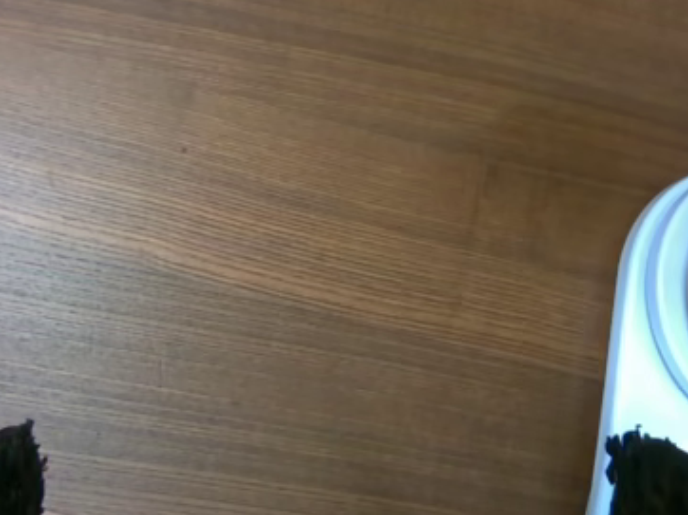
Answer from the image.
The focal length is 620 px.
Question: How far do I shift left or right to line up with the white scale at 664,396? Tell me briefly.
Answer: 16.1 cm to the right.

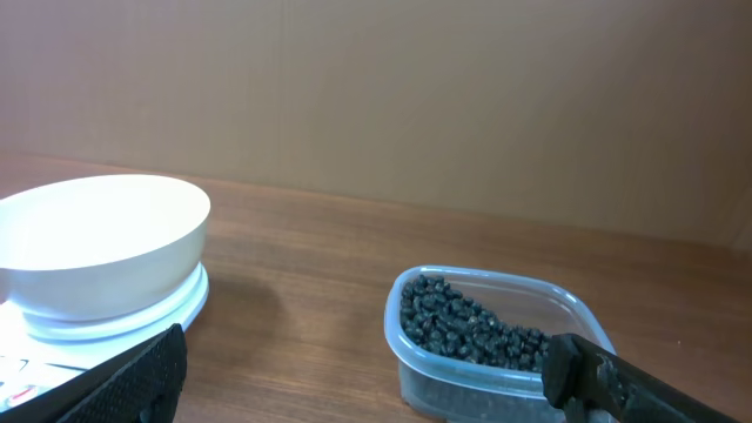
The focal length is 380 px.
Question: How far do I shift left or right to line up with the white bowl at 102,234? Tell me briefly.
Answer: 26.4 cm to the left.

